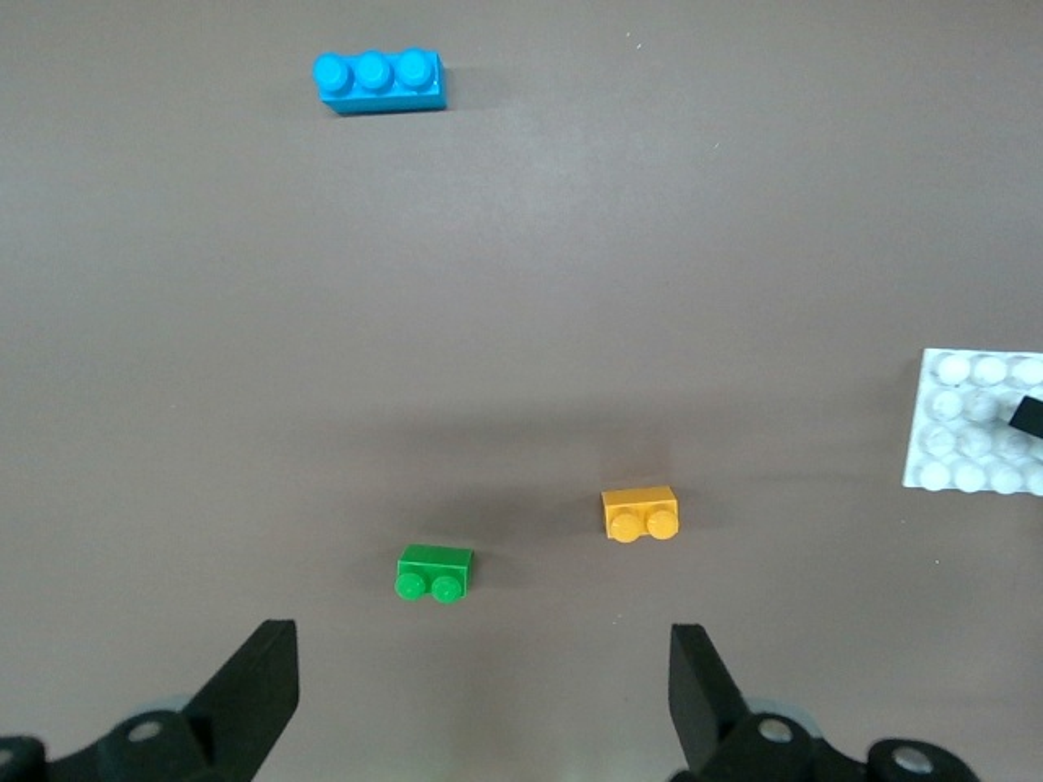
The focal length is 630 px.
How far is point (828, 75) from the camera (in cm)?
50.9
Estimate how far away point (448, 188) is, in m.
0.533
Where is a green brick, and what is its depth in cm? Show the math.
Location: (434, 575)
Opposite edges: (396, 570), (470, 577)
Size in pixels = sqrt((470 - 396)**2 + (577 - 570)**2) = 74 px
True size ~ 6.6 cm
Distance from the camera = focal length * true size / size in pixels = 630 * 6.6 / 74 = 56.2 cm
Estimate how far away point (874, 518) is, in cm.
58.1
